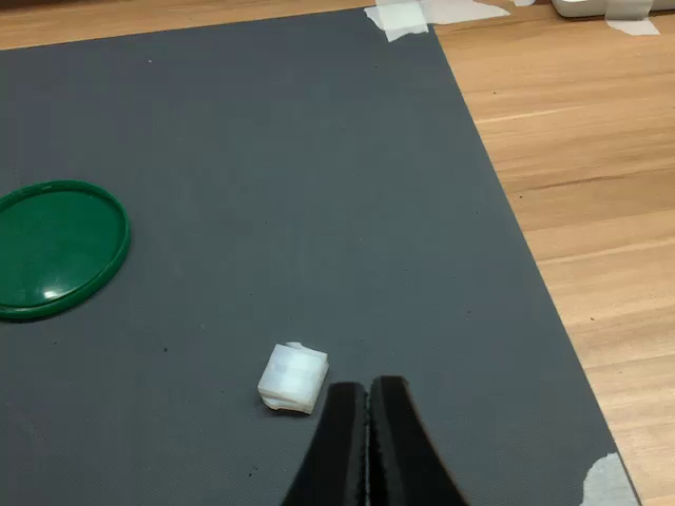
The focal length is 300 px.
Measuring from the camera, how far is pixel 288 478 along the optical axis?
15.6 cm

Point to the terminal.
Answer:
(292, 378)

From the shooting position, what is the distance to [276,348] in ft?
0.761

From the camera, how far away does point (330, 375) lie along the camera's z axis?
0.241 metres

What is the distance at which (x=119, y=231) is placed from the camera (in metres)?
0.321
